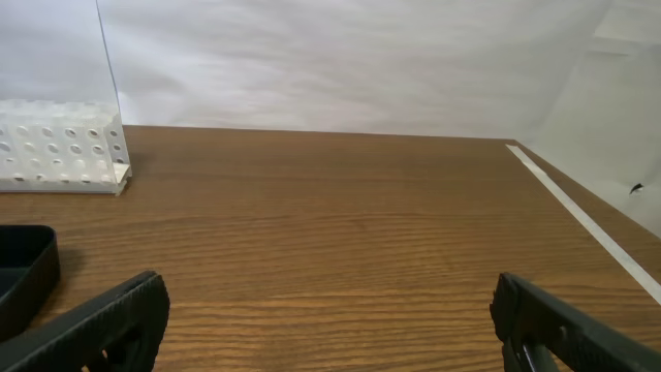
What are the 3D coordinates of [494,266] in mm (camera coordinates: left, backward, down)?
(-189, -385, 88)

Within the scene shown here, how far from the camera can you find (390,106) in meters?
0.645

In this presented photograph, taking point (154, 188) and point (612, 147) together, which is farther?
point (612, 147)

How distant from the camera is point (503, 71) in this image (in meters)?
0.647

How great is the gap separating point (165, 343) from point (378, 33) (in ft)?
1.741

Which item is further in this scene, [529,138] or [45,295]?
[529,138]

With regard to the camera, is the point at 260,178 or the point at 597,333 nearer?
the point at 597,333

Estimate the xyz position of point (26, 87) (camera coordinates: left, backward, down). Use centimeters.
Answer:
(46.3, -51.4, -15.6)

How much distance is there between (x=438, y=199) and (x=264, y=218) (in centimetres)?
25.2

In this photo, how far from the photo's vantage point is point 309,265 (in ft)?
1.150

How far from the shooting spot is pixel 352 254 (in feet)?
1.222

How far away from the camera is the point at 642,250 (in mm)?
448

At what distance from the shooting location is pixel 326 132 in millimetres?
647

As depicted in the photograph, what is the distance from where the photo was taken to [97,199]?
39.7 centimetres

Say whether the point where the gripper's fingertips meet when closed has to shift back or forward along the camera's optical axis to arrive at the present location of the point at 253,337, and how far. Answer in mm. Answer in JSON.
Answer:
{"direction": "forward", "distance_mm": 175}

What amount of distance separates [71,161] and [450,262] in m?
0.446

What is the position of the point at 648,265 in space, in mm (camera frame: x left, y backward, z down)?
(-402, -423, 95)

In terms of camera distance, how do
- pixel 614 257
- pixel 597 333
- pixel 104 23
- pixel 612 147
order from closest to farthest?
pixel 597 333
pixel 614 257
pixel 104 23
pixel 612 147

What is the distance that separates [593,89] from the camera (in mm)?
645

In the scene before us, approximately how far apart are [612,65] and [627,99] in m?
0.072

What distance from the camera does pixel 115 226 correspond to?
363 mm

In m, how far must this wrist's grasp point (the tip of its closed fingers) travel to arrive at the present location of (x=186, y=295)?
0.246

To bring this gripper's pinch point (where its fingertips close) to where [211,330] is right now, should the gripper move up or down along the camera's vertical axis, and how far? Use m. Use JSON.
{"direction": "down", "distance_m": 0.084}

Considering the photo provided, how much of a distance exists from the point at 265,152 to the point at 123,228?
24.4cm

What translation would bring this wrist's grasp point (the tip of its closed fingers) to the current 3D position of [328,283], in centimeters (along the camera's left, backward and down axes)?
(0.0, -23.3, 6.2)

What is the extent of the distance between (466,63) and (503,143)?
0.200 meters

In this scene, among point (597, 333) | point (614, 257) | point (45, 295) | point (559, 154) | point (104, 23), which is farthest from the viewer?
point (559, 154)
